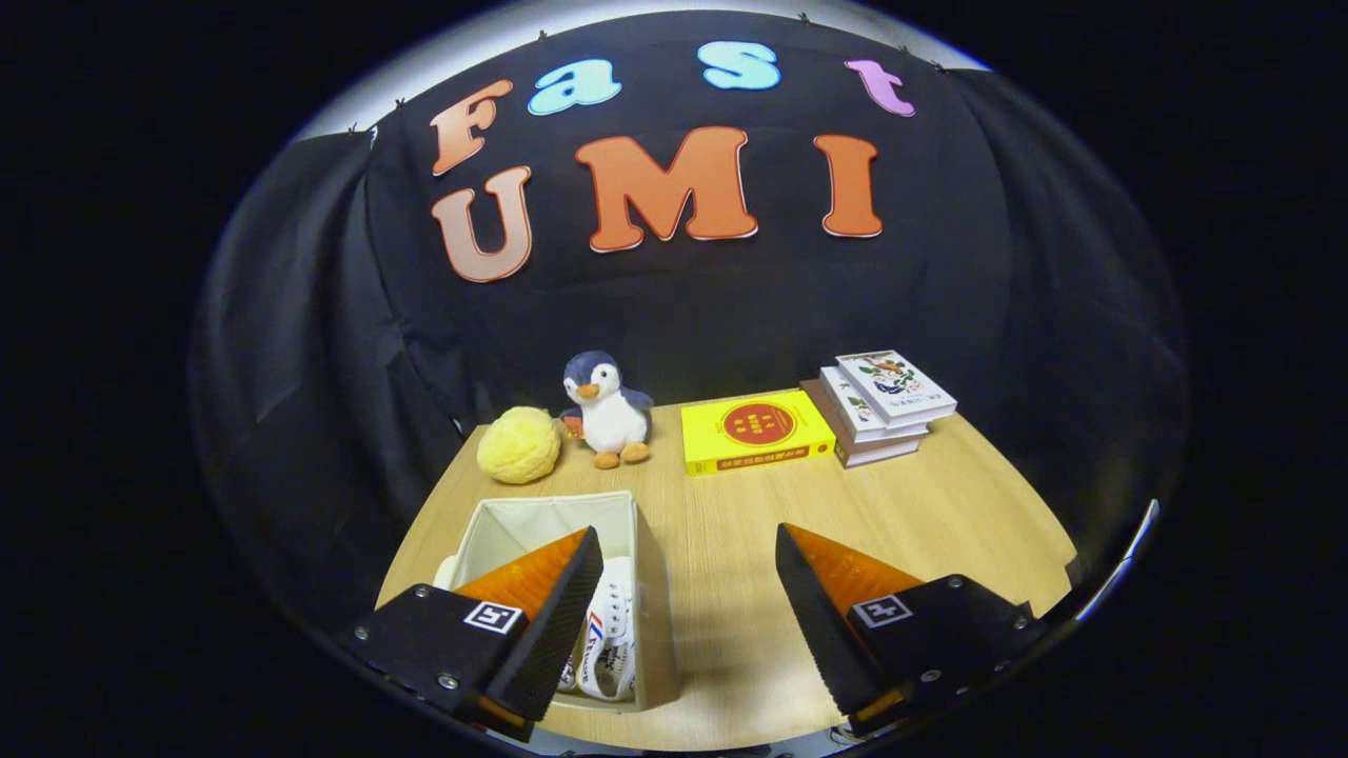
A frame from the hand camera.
<question>How far do you reckon the open fabric storage box at (620, 525) is from the yellow plush ball at (519, 444), in centimetres? Tell me briefly.</question>
<answer>Roughly 30.7 centimeters.</answer>
<question>which of the yellow plush ball at (519, 444) and the white shoe at (610, 631) does the camera see from farther away
Tell me briefly.</question>
<answer>The yellow plush ball, I'd say.</answer>
<question>For this image, determine the depth of the wooden desk at (927, 517). [centimetres] Tell me briefly.</question>
<answer>I'd say 39.2 centimeters.</answer>
<question>How long do you think the yellow book at (755, 432) is, in centimetres? Tell me briefly.</question>
<answer>About 25.7 centimeters.</answer>
<question>Which is closer: the penguin toy at (608, 410), the open fabric storage box at (620, 525)? Tell me briefly.</question>
<answer>The nearer one is the open fabric storage box.</answer>
<question>What's the z-distance of the yellow book at (755, 432) from the camera, in centimetres? Tell me briefly.</question>
<answer>About 59.3 centimeters from the camera.</answer>
